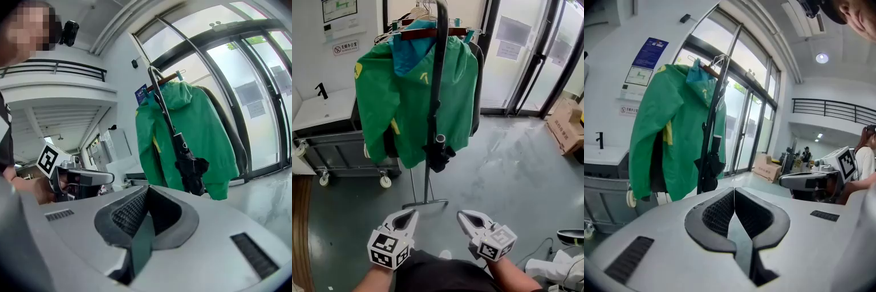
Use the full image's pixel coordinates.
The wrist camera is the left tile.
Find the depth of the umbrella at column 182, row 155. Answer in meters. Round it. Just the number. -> 0.3
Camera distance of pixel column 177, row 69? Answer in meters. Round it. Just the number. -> 1.3
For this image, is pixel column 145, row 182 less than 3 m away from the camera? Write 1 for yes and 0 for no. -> 1
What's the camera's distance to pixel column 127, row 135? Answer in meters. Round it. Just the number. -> 2.0
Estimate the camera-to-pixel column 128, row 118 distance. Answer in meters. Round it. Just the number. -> 1.9
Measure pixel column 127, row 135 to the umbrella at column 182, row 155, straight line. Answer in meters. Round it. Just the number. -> 1.8
